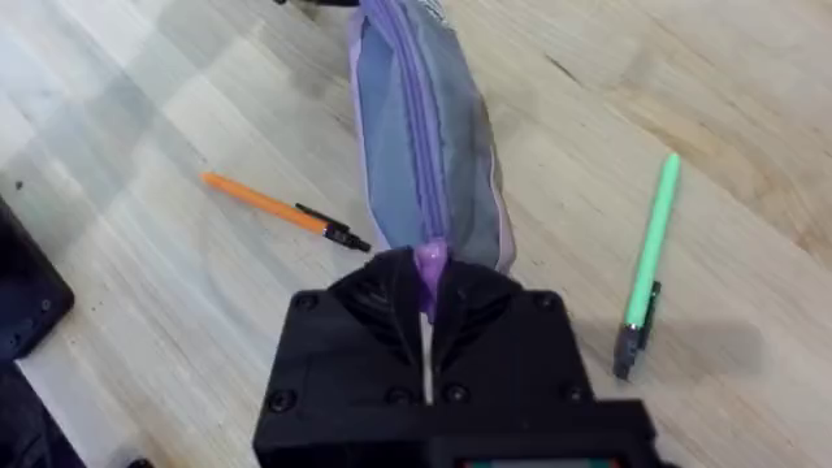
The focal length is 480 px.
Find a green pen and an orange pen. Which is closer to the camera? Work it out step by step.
Green pen: pixel (631, 342), depth: about 29.0 cm
Orange pen: pixel (304, 216), depth: about 34.4 cm
Depths: 29.0 < 34.4
Answer: green pen
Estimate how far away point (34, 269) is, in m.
0.38
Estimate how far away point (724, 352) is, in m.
0.29
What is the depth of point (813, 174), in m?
0.29
